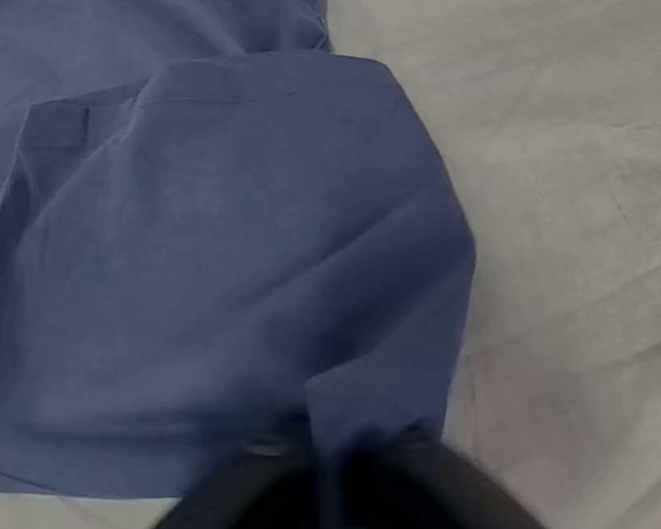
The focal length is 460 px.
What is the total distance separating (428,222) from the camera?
14.6 cm

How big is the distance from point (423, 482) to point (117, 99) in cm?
20.7

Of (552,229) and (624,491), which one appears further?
(552,229)

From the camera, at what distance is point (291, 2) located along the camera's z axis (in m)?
0.21

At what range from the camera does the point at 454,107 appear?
180 millimetres

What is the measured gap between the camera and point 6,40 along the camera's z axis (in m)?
0.26

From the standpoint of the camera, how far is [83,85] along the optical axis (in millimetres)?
216

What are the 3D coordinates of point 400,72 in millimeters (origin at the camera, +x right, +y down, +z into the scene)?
(31, -86, 194)

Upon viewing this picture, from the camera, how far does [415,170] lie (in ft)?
0.52

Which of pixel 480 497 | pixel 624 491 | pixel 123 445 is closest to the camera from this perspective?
pixel 480 497

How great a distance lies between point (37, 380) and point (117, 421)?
0.04 m

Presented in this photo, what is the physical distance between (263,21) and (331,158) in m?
0.11

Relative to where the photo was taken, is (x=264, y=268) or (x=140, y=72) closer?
(x=264, y=268)

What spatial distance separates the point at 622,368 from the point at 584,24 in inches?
7.15

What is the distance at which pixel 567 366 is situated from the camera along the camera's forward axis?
0.414 feet

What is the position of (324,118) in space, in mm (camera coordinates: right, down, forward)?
(-2, -54, 167)

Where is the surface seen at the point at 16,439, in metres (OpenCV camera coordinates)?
(-0.109, 0.063, 0.131)

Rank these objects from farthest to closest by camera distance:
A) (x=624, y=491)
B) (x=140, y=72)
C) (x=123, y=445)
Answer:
(x=140, y=72), (x=123, y=445), (x=624, y=491)

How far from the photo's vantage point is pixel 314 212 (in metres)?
0.15

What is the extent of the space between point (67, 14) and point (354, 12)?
0.21 metres

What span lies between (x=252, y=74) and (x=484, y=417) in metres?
0.15

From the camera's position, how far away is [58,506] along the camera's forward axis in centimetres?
12.5

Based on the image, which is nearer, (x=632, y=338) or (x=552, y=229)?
(x=632, y=338)
